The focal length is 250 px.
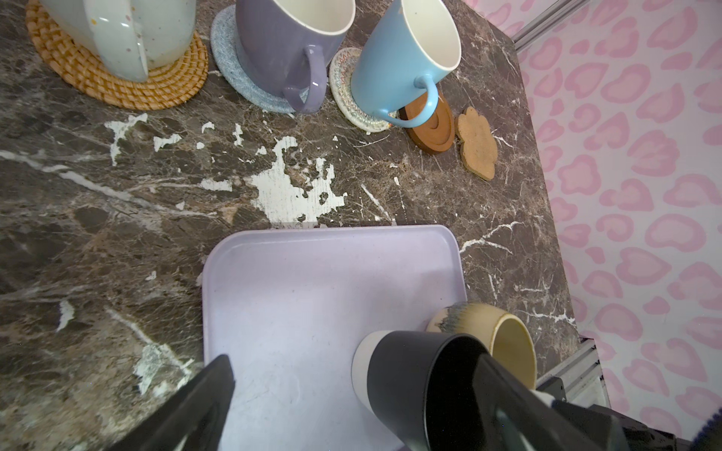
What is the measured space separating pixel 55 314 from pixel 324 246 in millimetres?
186

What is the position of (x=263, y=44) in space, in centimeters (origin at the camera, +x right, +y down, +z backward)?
(-6.9, -13.2, -19.8)

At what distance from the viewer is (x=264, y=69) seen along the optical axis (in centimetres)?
21.8

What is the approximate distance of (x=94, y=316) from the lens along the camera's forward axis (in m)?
0.16

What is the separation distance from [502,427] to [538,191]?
62.2 cm

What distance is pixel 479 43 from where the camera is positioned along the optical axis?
0.54 meters

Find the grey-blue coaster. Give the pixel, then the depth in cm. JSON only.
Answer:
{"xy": [241, 85], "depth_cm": 23.7}

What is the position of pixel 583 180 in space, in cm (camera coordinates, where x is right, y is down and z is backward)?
(54.7, -9.9, -59.3)

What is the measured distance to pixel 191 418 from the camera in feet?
0.23

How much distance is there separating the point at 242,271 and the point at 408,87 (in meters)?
0.23

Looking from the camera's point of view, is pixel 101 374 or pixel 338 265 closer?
pixel 101 374

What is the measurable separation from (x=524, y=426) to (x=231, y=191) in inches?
9.03

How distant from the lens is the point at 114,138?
185mm

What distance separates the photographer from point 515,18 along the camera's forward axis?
63.5 centimetres

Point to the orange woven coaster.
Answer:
(117, 85)

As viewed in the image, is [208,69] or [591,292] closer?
[208,69]

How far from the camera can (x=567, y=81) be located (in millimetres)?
617

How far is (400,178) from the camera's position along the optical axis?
0.34 metres

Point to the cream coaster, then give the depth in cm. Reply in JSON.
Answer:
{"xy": [343, 89], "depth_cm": 30.3}

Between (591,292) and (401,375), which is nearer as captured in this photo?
(401,375)
